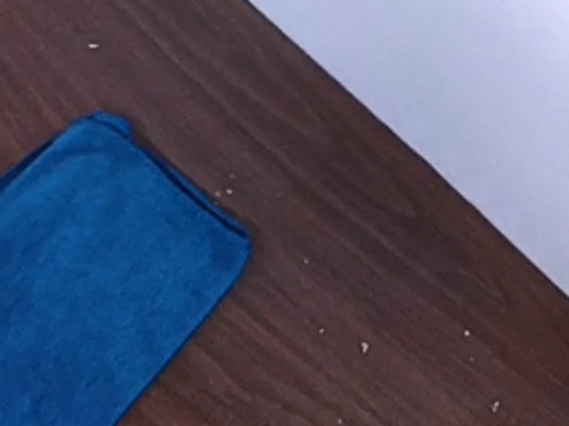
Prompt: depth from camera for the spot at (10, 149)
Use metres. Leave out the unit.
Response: 0.373

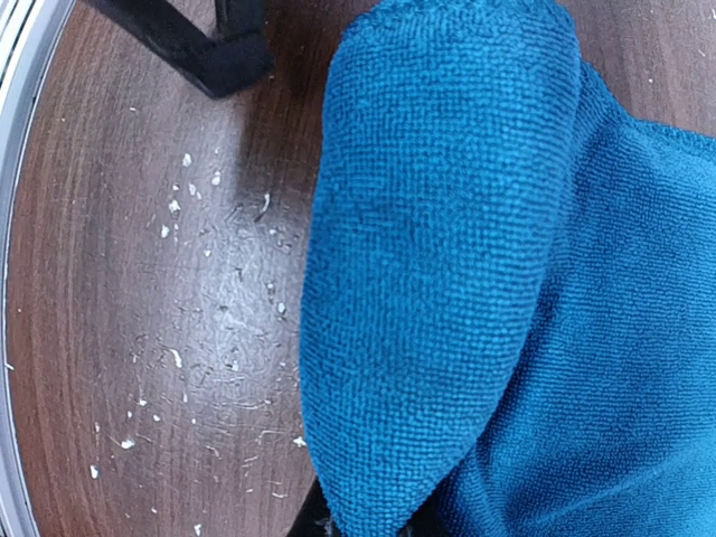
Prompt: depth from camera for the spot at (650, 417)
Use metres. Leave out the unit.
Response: 0.079

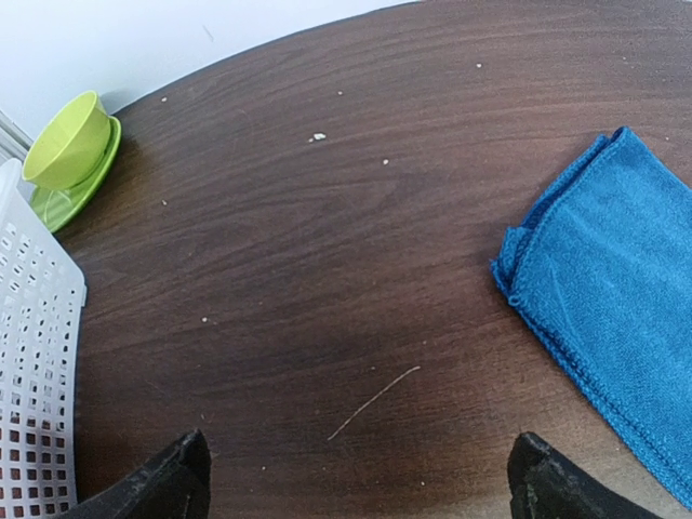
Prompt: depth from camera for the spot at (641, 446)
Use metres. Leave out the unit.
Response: 0.122

